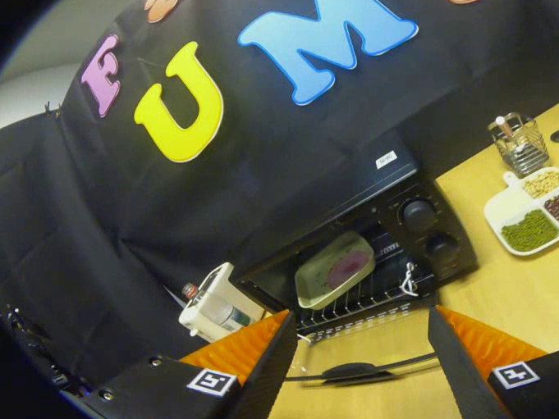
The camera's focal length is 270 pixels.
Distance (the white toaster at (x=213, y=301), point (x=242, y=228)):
32.8cm
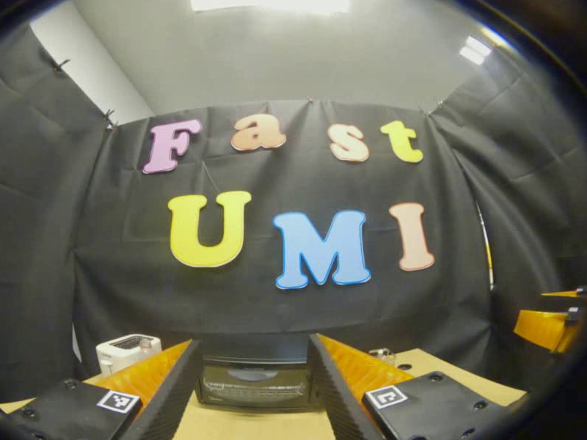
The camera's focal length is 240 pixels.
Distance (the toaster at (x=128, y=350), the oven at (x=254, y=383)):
37.4cm
